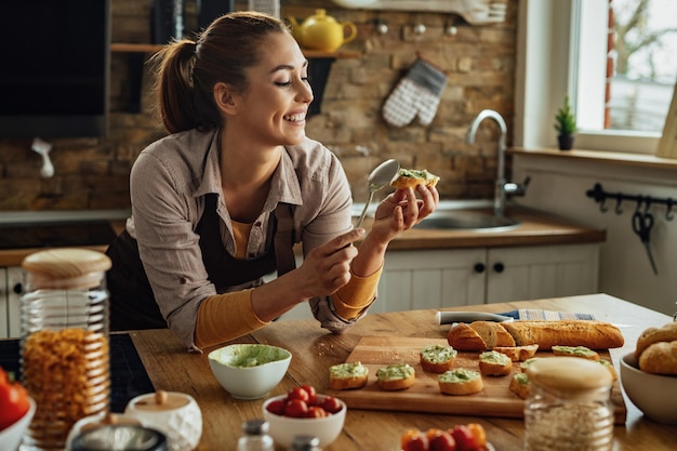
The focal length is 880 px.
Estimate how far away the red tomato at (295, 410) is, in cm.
130.5
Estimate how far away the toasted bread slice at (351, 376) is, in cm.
155.0
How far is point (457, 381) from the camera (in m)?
1.510
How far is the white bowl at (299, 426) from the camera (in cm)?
129.0
